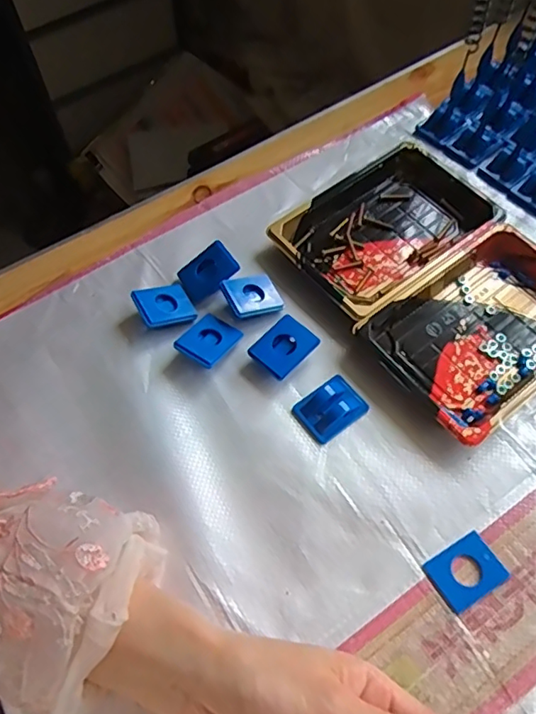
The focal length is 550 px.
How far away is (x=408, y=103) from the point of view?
0.54 m

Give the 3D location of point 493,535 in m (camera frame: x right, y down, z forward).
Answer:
(0.139, 0.111, 0.354)

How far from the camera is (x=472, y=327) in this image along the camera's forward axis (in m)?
0.42

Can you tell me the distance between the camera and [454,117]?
0.51 meters

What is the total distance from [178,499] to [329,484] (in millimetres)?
99

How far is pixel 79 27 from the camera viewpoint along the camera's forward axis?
99.6 centimetres

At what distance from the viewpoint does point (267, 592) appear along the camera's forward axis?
335mm

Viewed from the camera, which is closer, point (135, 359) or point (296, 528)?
point (296, 528)

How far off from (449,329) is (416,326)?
0.081 feet

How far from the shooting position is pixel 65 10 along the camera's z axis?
0.96 meters

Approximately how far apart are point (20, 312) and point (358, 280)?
10.69 inches

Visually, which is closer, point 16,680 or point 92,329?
point 16,680

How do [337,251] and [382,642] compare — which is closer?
[382,642]

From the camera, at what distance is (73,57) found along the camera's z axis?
102.2 centimetres

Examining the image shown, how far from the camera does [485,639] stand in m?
0.33

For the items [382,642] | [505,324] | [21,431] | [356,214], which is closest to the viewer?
[382,642]

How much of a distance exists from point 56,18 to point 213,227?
790 mm

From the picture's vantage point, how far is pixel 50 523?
0.28 metres

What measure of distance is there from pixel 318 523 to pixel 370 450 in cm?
6.2

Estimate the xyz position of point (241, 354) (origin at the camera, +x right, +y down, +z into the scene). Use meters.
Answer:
(-0.021, -0.002, 0.409)

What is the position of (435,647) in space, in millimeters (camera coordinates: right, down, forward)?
(95, 166, 325)

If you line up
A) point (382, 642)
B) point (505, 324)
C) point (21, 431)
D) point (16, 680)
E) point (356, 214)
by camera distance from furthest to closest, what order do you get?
point (356, 214)
point (505, 324)
point (21, 431)
point (382, 642)
point (16, 680)

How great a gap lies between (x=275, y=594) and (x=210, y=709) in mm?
82
